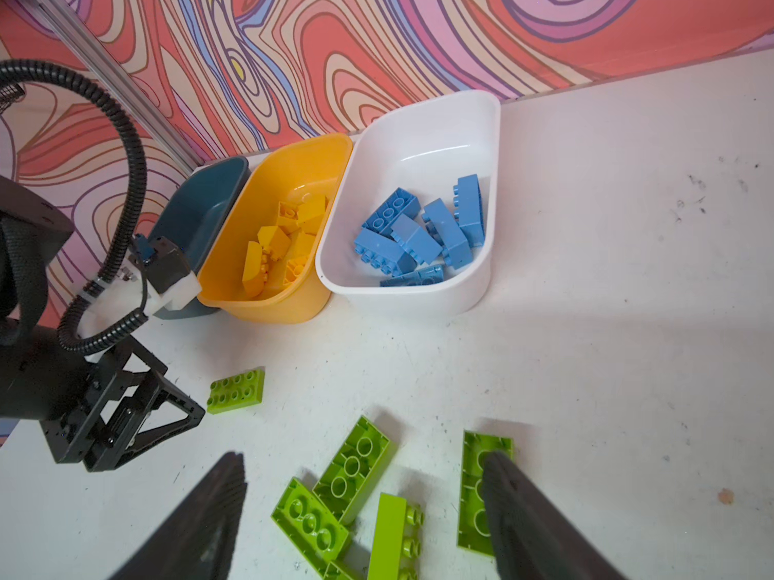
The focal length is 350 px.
[INFO] the on-edge lime brick near (x=348, y=479) est. width: 38mm
[INFO] farther from viewpoint the white tub near (x=431, y=141) vs the on-edge lime brick near (x=348, y=479): the white tub
[INFO] line length the on-edge lime brick near (x=348, y=479) to the white tub near (x=431, y=141): 358mm
[INFO] the yellow container near (x=304, y=169) depth (from camera): 509mm
